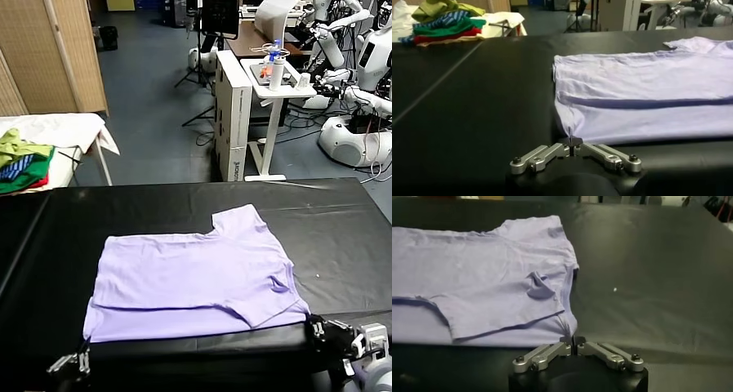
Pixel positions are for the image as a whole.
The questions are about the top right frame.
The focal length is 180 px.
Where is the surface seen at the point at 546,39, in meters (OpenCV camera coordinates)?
(-0.058, -0.205, 0.612)

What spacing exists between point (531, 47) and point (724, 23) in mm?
2045

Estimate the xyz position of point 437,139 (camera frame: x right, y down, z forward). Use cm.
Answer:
(-18.0, 5.9, 24.9)

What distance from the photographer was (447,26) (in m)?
0.629

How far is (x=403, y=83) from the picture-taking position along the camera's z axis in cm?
39.3

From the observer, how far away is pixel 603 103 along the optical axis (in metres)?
0.288

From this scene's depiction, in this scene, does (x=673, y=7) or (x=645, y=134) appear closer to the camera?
(x=645, y=134)

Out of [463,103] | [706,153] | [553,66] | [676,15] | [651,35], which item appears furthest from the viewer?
[676,15]

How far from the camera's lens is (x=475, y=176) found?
0.199 meters

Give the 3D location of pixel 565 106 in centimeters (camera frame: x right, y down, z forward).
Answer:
(0.4, 1.3, 29.1)

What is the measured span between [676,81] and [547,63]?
29.3cm

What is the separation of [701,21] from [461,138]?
98.35 inches

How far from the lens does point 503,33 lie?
792 mm

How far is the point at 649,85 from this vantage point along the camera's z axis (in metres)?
0.337

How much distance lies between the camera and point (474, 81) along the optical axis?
390 millimetres

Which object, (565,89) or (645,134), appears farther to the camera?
(565,89)

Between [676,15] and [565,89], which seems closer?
[565,89]

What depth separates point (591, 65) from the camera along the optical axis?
0.414 meters

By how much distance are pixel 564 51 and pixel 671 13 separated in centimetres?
213.3

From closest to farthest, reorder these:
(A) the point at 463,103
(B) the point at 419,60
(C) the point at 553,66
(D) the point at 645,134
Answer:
(D) the point at 645,134
(A) the point at 463,103
(C) the point at 553,66
(B) the point at 419,60

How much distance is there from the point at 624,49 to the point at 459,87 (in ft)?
1.449

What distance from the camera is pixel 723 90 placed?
316 mm

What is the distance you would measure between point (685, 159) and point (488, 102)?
0.311 m
